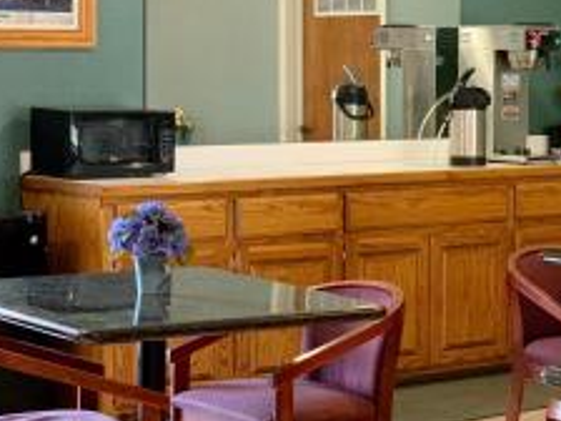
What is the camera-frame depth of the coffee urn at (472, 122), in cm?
740.6
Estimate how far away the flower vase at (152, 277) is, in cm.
457.4
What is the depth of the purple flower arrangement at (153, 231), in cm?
450.4
